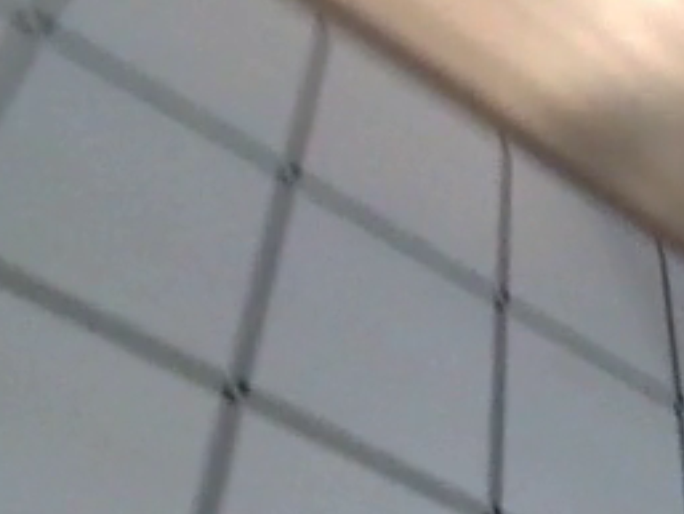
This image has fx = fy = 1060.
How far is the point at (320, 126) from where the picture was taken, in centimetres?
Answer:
about 41.3 centimetres
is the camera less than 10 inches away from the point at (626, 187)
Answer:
nope
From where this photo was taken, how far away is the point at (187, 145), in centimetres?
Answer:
about 36.4 centimetres
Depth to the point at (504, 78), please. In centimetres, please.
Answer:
about 50.2 centimetres
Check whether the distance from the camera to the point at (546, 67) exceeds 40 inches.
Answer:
nope
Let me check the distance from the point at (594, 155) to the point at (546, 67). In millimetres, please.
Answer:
about 57 millimetres
